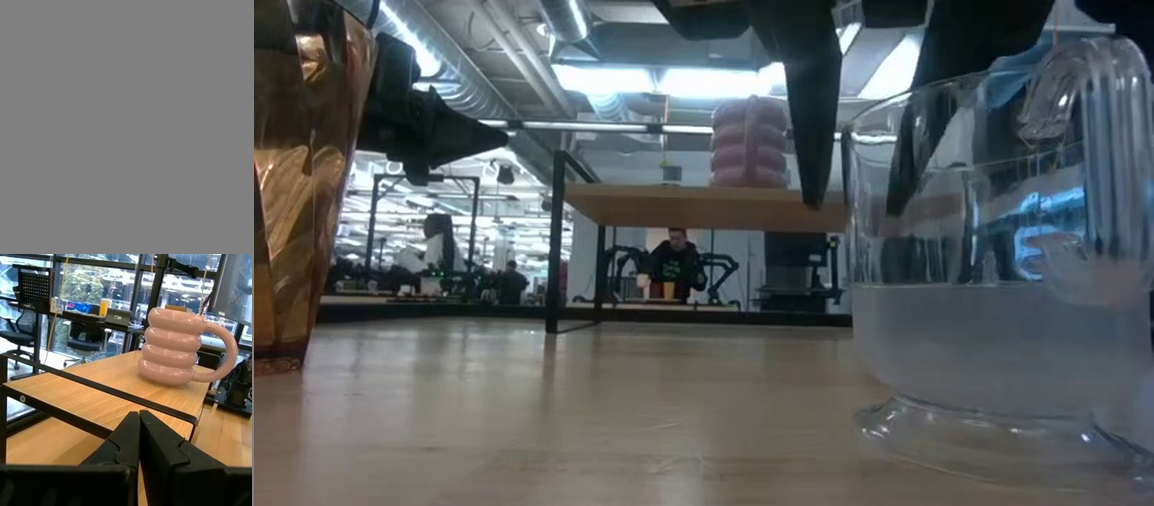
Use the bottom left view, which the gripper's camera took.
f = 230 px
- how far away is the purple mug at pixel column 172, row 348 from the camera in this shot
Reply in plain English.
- Close to 30.8 centimetres.
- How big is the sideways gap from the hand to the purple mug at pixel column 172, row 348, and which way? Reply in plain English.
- Roughly 6.3 centimetres to the right for the purple mug at pixel column 172, row 348.
